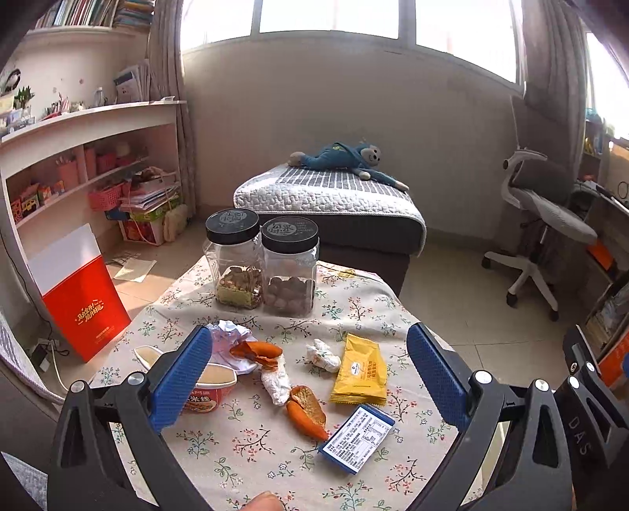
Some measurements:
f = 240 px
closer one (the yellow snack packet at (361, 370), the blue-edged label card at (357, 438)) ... the blue-edged label card
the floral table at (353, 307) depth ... 46.0 centimetres
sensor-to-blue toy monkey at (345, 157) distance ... 87.7 centimetres
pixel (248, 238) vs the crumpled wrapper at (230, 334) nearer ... the crumpled wrapper at (230, 334)
